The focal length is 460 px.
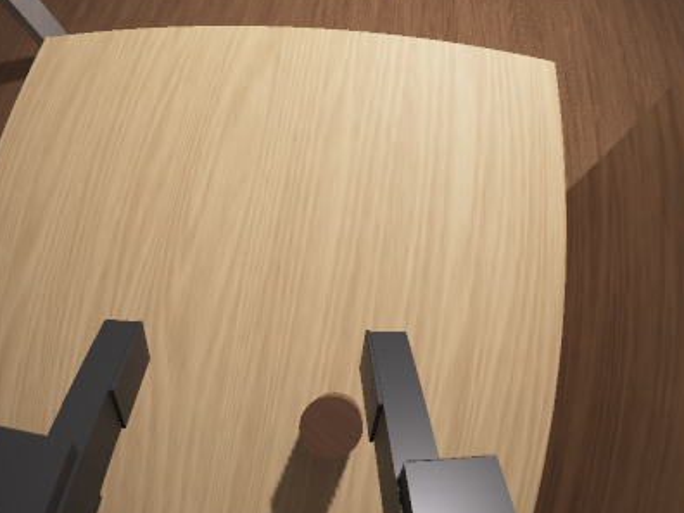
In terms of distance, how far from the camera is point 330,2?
1218mm

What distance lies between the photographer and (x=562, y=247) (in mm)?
356

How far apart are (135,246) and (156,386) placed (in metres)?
0.121

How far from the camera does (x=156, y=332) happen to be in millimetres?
348

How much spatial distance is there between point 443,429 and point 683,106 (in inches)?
15.83

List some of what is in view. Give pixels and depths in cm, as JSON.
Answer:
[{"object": "cylinder", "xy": [332, 425], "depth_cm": 28.2}]

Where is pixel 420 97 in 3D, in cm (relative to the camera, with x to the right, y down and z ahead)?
(7.2, -14.2, 39.3)

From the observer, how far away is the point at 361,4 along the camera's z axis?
47.73 inches

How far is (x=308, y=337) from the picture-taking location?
0.345m

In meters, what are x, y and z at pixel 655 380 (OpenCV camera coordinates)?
(0.323, 0.125, 0.385)

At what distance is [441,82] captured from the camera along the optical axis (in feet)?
1.302

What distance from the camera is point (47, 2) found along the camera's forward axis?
4.281 feet

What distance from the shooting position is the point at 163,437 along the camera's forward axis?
32.7 cm

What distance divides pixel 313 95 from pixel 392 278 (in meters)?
0.179
